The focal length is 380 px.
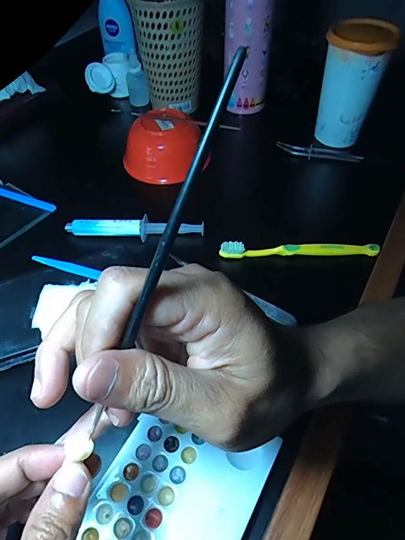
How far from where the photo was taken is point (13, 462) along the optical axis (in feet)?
0.546

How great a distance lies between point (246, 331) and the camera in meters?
0.158

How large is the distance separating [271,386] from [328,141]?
16.67 inches

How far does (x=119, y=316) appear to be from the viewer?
0.458 ft

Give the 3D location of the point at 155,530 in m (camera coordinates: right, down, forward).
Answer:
(-0.029, 0.159, 0.229)

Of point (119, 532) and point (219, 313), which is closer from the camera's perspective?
point (219, 313)

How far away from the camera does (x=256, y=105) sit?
55.0 cm

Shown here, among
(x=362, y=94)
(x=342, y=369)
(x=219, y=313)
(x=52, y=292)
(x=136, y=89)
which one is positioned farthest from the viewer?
(x=136, y=89)

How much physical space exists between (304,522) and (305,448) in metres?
0.042

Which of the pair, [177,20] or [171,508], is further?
[177,20]

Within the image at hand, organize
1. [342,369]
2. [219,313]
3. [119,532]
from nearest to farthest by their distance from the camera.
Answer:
[219,313], [342,369], [119,532]

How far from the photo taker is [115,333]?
0.142 m

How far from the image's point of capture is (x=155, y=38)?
1.567ft

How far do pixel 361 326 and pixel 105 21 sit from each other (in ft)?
1.881

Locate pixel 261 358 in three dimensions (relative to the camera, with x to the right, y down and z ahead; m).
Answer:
(0.025, 0.037, 0.159)

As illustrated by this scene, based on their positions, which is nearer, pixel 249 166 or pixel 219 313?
pixel 219 313

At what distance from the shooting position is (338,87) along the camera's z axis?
17.61 inches

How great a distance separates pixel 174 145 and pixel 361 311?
0.301 m

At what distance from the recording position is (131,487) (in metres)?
0.242

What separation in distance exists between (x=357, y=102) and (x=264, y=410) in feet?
1.362

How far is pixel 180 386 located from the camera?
0.146 metres

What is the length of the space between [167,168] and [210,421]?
37.3 cm

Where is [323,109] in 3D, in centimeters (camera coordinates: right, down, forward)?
(15.2, -20.1, 48.2)
